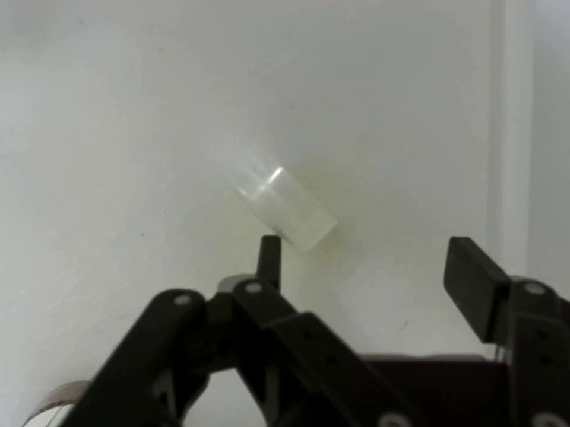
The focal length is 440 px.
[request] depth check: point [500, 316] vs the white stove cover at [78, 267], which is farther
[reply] The white stove cover at [78, 267]
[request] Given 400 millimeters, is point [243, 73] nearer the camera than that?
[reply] Yep
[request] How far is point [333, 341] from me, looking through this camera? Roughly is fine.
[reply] 92 millimeters
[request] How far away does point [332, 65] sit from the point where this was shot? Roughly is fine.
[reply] 188 millimeters
